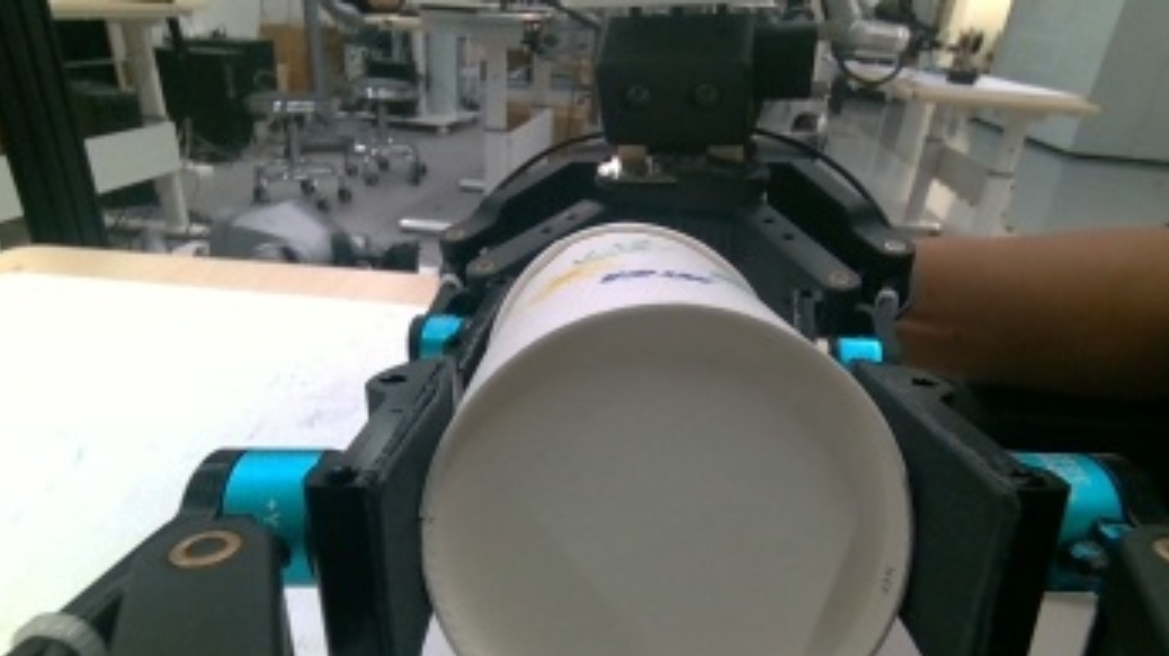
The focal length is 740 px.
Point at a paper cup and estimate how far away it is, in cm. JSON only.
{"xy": [667, 502], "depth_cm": 8.1}
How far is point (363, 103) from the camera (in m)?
4.451
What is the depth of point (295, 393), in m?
0.393
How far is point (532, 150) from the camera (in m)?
2.959
